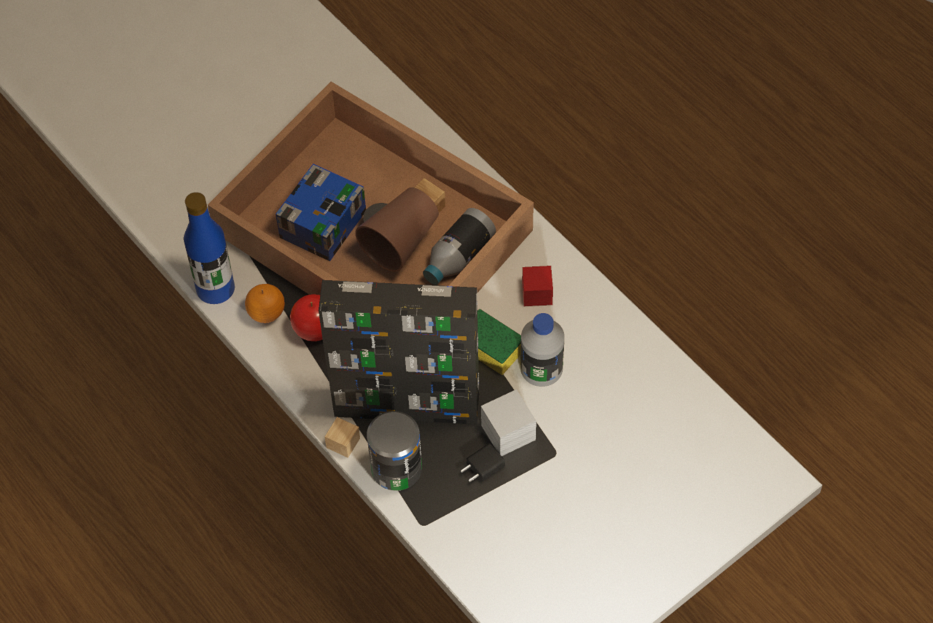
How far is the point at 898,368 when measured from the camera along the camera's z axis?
3.822 metres

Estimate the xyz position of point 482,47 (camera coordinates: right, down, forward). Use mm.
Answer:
(37, -588, 4279)

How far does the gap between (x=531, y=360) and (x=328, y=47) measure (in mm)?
731

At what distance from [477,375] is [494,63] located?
1642mm

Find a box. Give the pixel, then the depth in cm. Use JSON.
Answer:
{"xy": [321, 212], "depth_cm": 294.4}

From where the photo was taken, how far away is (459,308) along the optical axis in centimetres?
258.0

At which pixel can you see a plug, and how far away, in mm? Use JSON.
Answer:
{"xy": [485, 462], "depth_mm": 2765}

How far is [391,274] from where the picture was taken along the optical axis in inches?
116.56

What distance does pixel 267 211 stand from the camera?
3027 mm

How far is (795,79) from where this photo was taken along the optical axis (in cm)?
421.6

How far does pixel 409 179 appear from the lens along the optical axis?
3.056 metres

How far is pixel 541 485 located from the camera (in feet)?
9.082

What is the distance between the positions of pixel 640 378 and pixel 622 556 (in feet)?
0.958

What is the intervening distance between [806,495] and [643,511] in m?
0.236

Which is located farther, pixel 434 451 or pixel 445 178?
pixel 445 178

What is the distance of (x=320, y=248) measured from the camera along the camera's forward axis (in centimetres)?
295.7

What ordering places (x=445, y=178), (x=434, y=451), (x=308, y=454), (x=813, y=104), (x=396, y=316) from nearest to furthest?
(x=396, y=316) < (x=434, y=451) < (x=445, y=178) < (x=308, y=454) < (x=813, y=104)

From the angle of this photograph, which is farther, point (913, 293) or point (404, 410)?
point (913, 293)

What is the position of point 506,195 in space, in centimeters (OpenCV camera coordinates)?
(6.2, -17.8, 295.0)
